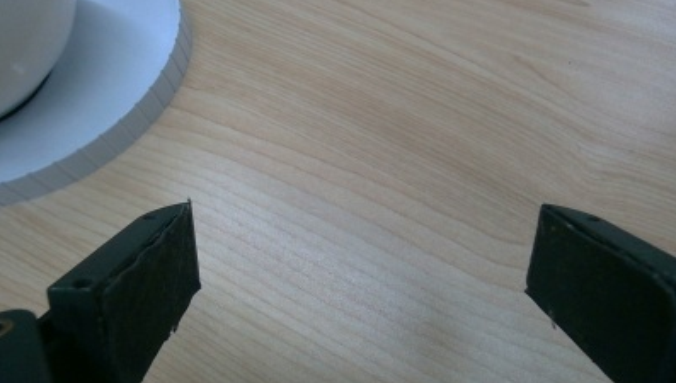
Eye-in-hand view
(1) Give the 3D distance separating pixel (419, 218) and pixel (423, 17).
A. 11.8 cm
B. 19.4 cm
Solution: A
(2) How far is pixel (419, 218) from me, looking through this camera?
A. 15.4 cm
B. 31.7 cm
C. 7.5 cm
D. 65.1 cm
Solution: A
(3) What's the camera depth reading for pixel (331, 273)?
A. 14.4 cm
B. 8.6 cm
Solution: A
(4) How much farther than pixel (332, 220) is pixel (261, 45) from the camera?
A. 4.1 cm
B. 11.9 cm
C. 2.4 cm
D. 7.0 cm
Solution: A
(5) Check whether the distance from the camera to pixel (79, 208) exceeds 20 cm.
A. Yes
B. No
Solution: B
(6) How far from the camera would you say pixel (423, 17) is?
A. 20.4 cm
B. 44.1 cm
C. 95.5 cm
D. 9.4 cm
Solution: A
